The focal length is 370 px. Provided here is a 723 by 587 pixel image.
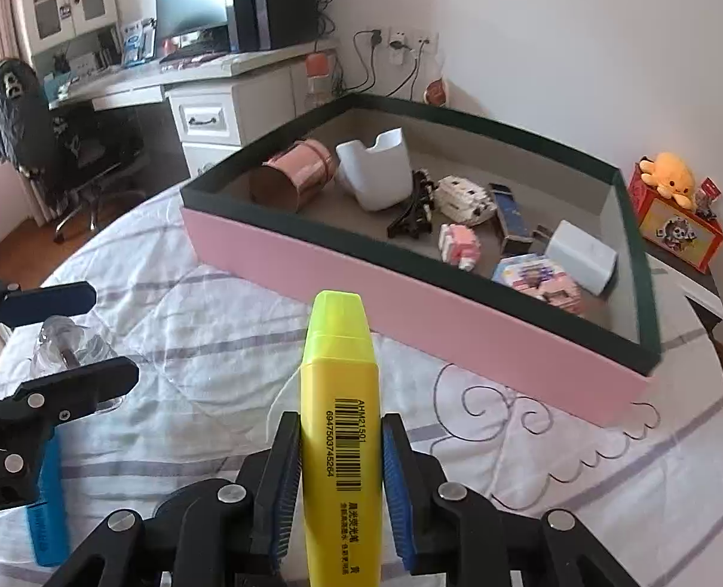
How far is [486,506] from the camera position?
68mm

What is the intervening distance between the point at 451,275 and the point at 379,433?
7.8 cm

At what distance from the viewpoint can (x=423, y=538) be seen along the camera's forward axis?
63mm

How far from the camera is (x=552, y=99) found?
948mm

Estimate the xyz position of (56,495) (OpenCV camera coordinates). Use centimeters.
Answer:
(-15.0, 9.5, 11.3)

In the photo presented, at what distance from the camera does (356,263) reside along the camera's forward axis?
0.573 ft

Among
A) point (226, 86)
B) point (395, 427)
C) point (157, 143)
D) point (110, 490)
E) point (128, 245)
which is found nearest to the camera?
point (395, 427)

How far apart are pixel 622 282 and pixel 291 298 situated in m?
0.22

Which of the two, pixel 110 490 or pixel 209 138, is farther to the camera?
pixel 209 138

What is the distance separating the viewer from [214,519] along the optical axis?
2.37 inches

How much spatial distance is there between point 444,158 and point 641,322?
25.5cm

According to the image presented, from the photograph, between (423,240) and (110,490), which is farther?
(423,240)

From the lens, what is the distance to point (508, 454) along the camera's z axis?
151 millimetres

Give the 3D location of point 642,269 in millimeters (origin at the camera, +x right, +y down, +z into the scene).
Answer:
(167, -19, 172)

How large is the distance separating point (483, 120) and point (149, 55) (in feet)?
6.52

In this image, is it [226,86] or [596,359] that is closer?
[596,359]

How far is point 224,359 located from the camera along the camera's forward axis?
0.607ft

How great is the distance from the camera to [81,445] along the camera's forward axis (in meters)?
0.14

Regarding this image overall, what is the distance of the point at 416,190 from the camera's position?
27.6 centimetres

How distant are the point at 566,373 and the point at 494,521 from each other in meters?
0.11

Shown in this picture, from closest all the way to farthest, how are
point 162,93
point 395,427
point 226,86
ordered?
point 395,427
point 226,86
point 162,93

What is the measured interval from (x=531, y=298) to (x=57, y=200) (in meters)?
2.07

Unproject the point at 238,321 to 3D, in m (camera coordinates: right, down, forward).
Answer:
(-0.071, 0.015, 0.204)
